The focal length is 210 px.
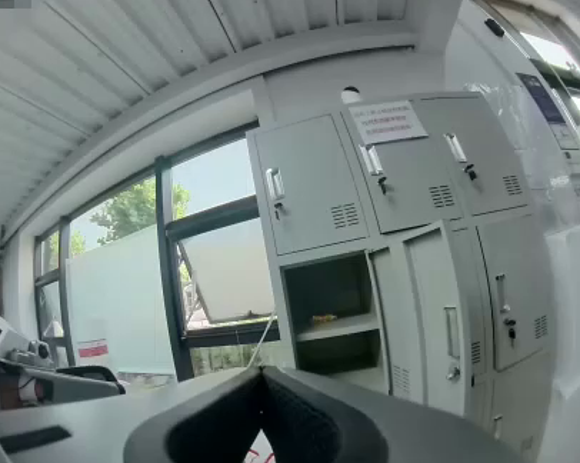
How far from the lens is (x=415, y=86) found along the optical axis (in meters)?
1.217

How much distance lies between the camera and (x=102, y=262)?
1.643 meters

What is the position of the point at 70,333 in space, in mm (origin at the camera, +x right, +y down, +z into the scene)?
(-2431, 1058, 1516)

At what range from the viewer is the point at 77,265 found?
5.555 ft

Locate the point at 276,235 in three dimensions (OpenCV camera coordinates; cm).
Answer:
(-3.9, 1.0, 62.4)

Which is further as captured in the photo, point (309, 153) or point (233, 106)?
point (233, 106)

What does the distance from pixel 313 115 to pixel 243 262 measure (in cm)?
107.7

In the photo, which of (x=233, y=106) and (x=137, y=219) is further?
(x=137, y=219)

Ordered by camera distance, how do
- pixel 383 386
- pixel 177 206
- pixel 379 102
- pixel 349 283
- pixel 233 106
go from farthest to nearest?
pixel 177 206, pixel 233 106, pixel 349 283, pixel 379 102, pixel 383 386

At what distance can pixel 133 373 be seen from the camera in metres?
1.371

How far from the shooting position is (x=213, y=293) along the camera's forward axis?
1.482 metres

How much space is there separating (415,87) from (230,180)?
4.675 feet

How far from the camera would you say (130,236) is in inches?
64.34

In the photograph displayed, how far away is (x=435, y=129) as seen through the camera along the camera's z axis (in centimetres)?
62.3

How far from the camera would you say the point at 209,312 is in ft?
4.782

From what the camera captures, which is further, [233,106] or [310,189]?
[233,106]

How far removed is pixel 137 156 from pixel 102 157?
13.99 inches

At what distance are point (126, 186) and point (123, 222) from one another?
349mm

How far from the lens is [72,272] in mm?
1694

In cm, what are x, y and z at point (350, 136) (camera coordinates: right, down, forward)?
(19.0, -29.6, 65.4)

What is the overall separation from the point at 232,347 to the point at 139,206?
1.474 metres

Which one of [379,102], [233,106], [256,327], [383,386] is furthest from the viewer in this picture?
[233,106]

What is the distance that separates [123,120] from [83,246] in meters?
1.445
